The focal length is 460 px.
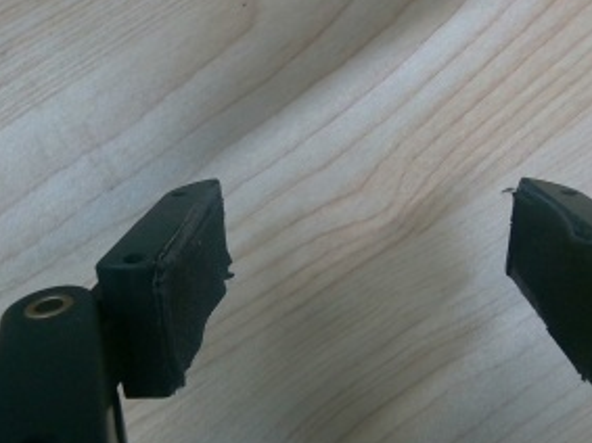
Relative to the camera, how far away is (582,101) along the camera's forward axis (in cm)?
11.8

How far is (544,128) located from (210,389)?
11.3 centimetres

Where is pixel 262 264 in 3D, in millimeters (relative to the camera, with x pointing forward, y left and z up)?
(120, 8, -11)

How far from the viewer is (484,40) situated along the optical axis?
0.398ft

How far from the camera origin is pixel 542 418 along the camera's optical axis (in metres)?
0.111

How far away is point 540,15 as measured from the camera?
0.121 meters

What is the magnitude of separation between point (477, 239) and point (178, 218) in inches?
2.99

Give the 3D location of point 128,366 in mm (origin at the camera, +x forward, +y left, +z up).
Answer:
(76, 27, -24)

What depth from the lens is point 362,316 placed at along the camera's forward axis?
0.383 feet

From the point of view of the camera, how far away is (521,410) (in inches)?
4.39

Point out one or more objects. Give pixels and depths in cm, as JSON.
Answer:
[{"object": "bare tabletop", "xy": [367, 97], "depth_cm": 12.2}]

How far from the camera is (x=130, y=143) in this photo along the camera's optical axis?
0.126 meters

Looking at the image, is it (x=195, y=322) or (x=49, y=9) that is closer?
(x=195, y=322)

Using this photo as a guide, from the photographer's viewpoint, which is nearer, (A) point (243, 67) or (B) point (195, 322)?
(B) point (195, 322)

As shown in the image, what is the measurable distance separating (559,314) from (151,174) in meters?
0.102

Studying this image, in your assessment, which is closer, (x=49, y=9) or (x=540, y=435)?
(x=540, y=435)

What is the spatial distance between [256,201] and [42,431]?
0.254 ft

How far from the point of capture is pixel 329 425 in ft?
0.377
